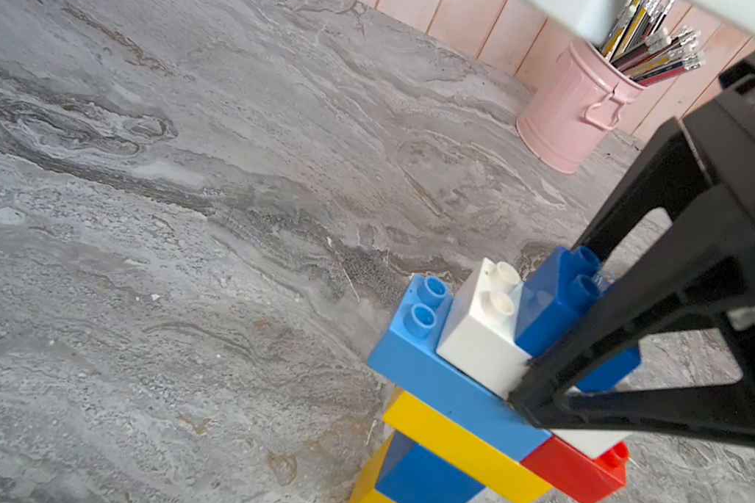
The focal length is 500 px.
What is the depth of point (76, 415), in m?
0.196
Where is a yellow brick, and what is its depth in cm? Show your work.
Position in the image: (473, 457)
Edge pixels: (390, 403), (539, 497)
Size in pixels = sqrt((539 - 390)^2 + (497 - 403)^2) = 176 px
True size ≈ 5.8 cm
Distance = focal length * true size / size in pixels = 500 * 5.8 / 176 = 16.5 cm
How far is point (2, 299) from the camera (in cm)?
20.6
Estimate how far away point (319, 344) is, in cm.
27.0
